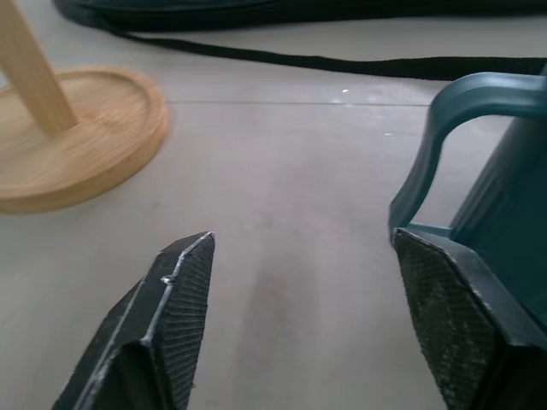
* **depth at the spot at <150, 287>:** 68 mm
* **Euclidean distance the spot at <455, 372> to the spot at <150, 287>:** 64 mm
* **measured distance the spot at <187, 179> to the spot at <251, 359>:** 107 mm
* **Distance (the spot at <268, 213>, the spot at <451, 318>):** 114 mm
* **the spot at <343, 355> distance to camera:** 124 mm
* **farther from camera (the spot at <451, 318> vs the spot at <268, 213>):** the spot at <268, 213>
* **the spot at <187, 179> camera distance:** 193 mm
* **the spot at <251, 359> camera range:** 124 mm
